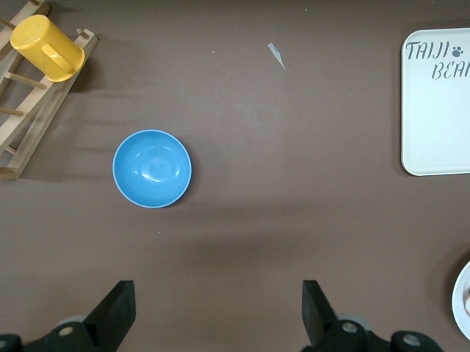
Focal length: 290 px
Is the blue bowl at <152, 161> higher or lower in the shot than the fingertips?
higher

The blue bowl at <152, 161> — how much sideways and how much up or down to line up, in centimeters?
left: 14.5, then up: 6.3

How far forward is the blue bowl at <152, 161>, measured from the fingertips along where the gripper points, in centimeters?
36.1

